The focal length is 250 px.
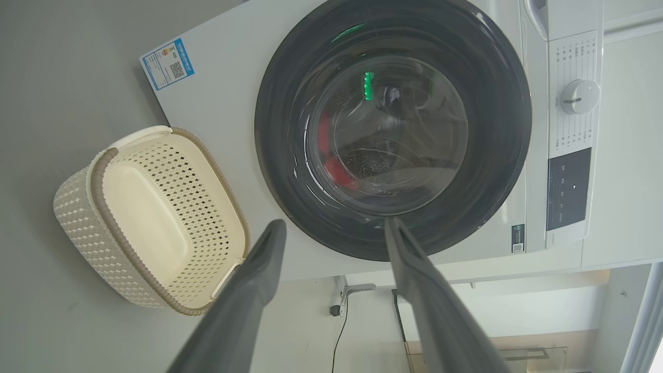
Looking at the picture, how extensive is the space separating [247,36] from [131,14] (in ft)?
0.676

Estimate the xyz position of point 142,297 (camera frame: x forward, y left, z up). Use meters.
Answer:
(0.350, 0.269, -0.142)

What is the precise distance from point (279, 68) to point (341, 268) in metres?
0.415

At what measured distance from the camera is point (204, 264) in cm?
45.0

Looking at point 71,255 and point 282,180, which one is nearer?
point 71,255

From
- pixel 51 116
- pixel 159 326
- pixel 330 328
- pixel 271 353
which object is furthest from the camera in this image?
pixel 330 328

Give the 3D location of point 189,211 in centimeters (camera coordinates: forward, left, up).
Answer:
(49.0, 27.7, -2.7)

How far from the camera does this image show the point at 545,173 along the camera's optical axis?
0.415 meters

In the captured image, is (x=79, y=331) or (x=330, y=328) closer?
(x=79, y=331)

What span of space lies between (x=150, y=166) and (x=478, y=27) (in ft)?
1.808

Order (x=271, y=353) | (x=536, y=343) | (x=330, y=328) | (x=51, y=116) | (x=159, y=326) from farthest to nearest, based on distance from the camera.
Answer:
(x=536, y=343)
(x=330, y=328)
(x=271, y=353)
(x=159, y=326)
(x=51, y=116)

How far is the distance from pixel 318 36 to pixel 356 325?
1599 mm

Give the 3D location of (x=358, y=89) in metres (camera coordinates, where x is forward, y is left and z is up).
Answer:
(0.438, -0.045, 0.187)

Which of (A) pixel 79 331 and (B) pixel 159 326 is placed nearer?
(A) pixel 79 331

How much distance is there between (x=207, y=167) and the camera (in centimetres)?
46.3

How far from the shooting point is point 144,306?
39.6 cm

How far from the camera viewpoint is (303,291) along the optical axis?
99.7 centimetres

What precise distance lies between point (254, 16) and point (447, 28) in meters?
0.301

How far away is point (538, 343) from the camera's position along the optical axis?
2.730m

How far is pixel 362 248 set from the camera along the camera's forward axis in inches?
19.56

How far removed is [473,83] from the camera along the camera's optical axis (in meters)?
0.377

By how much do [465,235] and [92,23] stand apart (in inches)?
26.86

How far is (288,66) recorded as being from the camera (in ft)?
1.333
